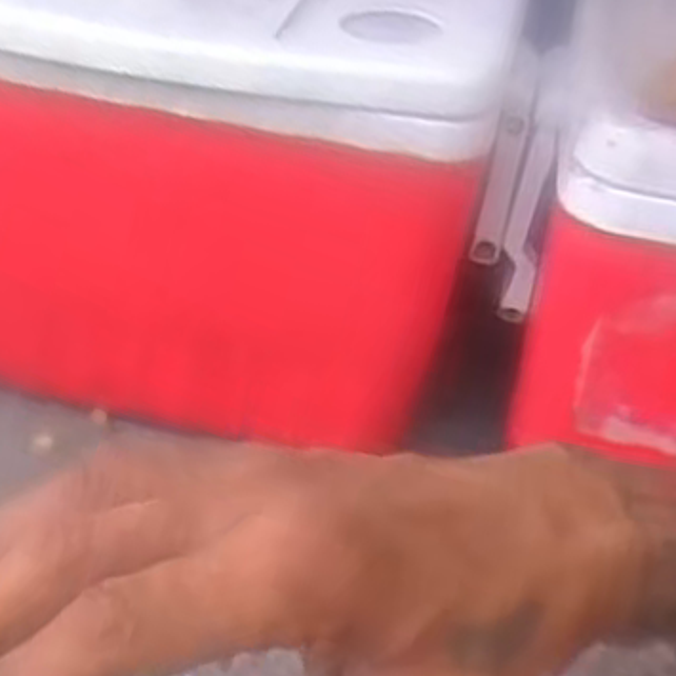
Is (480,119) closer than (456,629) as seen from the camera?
No

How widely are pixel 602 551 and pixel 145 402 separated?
0.917 metres

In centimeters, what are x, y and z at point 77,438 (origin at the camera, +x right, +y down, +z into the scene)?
(-25.1, 9.6, 112.2)

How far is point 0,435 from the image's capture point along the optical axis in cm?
108.9

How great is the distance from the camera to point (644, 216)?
0.863 metres

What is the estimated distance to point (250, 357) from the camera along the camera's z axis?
1159 mm

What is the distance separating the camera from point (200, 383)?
3.813 ft

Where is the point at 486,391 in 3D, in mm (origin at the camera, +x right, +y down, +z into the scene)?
(144, 54, 1187)

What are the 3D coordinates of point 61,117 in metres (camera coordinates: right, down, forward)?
(-0.230, -0.182, 0.994)

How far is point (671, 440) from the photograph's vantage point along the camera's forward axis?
3.183 ft

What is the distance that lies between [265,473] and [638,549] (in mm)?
86

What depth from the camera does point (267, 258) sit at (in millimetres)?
1113

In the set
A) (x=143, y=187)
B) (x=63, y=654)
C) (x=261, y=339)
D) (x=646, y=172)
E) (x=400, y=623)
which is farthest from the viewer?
(x=261, y=339)

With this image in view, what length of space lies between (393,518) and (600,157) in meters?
0.674

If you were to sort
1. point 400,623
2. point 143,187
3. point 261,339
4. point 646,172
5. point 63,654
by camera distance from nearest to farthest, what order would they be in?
point 63,654 < point 400,623 < point 646,172 < point 143,187 < point 261,339

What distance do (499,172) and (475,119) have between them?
100mm

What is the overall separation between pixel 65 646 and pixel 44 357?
0.937m

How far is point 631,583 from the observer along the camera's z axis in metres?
0.268

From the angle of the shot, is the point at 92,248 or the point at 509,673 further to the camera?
the point at 92,248

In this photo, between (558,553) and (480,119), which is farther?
(480,119)

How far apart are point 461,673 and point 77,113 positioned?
82.8 centimetres

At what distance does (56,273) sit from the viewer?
1.079m

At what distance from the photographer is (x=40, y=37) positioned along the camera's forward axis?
0.943 meters
